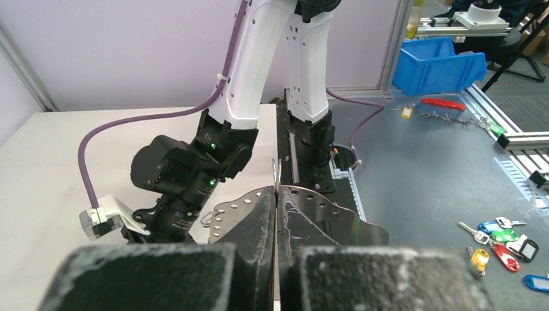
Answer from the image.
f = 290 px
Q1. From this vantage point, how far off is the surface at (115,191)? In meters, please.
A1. 0.624

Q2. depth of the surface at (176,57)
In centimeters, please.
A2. 81.5

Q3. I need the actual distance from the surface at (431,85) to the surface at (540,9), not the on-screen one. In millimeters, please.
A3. 1371

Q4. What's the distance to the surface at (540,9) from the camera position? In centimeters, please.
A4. 155.7

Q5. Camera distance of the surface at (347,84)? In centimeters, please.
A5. 88.0

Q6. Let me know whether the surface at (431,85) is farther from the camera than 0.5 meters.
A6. yep

